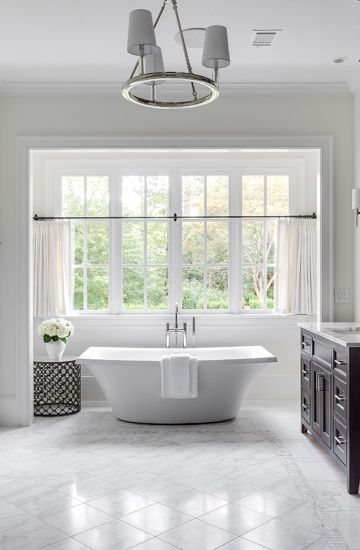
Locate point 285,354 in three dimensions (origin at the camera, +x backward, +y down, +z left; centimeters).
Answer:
(-500, 85, -112)

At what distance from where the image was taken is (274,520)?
244cm

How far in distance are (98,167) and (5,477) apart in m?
3.27

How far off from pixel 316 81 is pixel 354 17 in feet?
3.21

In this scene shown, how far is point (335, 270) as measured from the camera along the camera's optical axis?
407 centimetres

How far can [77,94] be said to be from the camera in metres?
4.05

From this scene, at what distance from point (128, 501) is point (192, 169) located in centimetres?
350

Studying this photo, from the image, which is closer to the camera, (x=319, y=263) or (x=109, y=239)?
(x=319, y=263)

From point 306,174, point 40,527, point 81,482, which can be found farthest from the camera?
point 306,174

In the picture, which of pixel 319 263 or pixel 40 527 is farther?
pixel 319 263

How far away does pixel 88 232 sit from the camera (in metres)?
5.18

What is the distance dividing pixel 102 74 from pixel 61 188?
1.65m

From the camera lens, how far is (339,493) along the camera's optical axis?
275cm

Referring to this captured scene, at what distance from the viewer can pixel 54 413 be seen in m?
4.36

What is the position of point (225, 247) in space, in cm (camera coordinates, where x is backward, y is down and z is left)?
(-517, -30, -50)

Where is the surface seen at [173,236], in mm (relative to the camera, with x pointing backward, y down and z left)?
(-5133, -420, 75)

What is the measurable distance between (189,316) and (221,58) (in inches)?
126

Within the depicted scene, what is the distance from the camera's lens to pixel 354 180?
4.04 meters

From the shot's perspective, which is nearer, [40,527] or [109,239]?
[40,527]

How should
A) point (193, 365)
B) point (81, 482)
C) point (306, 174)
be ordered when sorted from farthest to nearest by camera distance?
point (306, 174) > point (193, 365) > point (81, 482)

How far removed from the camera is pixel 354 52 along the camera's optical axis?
344 cm

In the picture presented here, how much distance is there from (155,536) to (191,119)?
318 centimetres

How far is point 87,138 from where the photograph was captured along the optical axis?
4.05m
